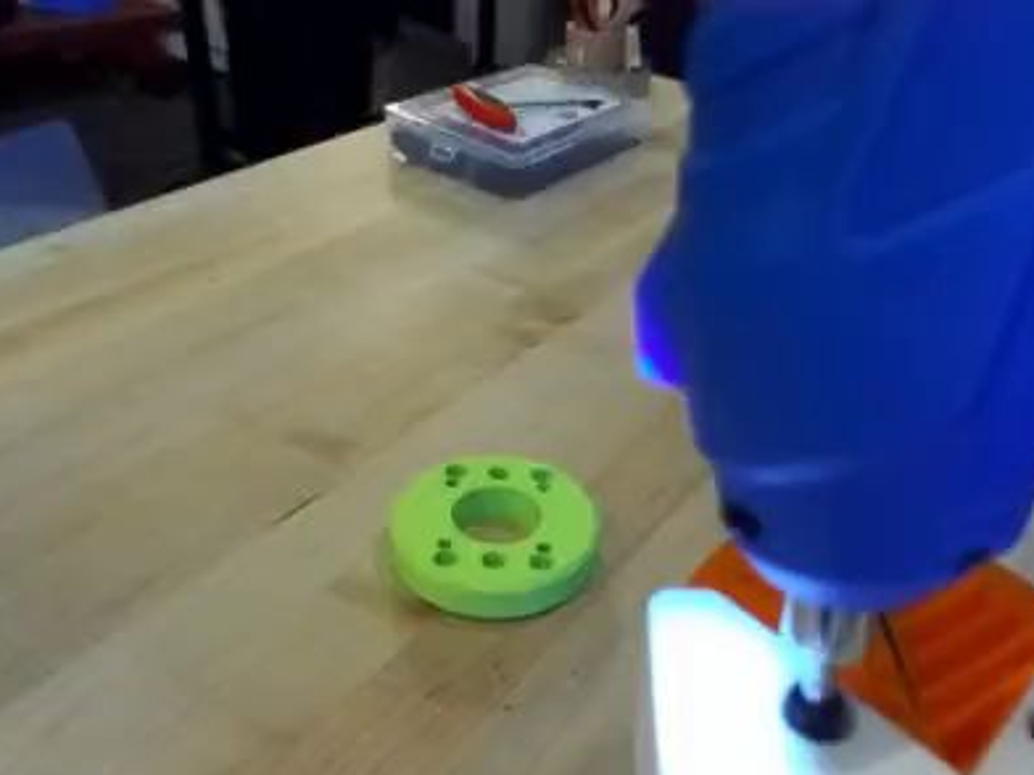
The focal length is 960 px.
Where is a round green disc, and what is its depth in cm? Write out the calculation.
Pixel: (494, 515)
Edges: (389, 537), (597, 537)
Span in pixels = 597 - 389 = 208 px
Real span ≈ 8.5 cm
Distance from the camera = focal length × real span / span in pixels = 960 × 8.5 / 208 = 39.2 cm
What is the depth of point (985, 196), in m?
0.10
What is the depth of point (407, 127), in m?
0.74
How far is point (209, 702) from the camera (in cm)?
34.1
